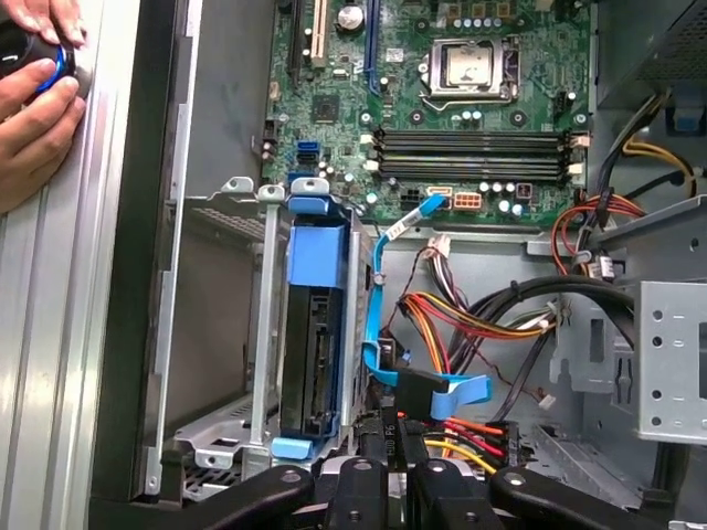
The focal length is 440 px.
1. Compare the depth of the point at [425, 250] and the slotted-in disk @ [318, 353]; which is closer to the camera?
The slotted-in disk @ [318, 353].
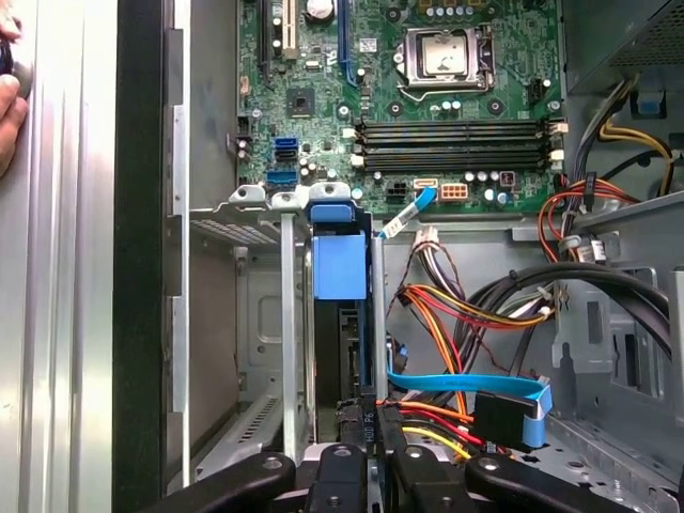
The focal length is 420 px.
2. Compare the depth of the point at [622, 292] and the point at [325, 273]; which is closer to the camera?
The point at [325, 273].
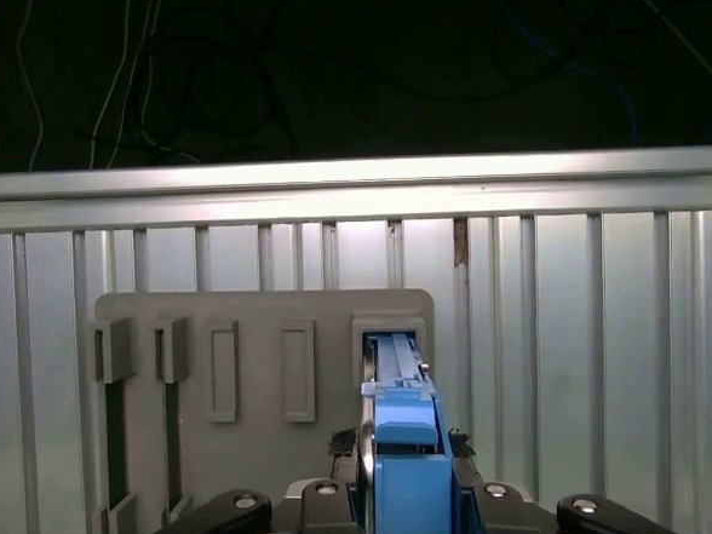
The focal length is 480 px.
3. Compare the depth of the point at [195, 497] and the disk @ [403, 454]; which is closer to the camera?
The disk @ [403, 454].
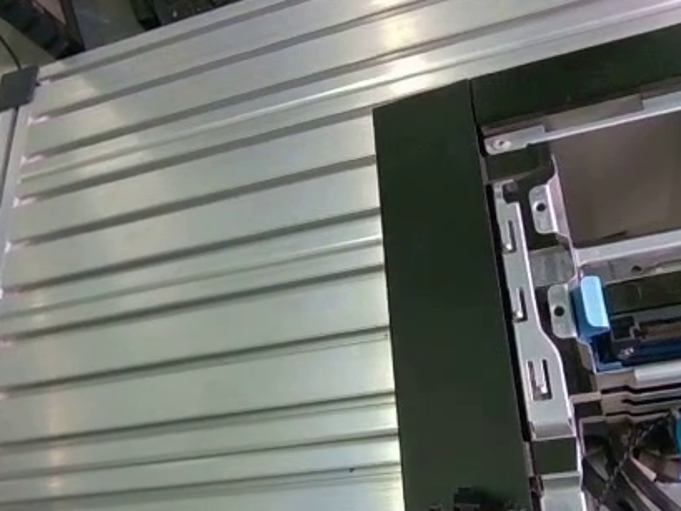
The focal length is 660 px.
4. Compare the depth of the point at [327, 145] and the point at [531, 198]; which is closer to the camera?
The point at [531, 198].
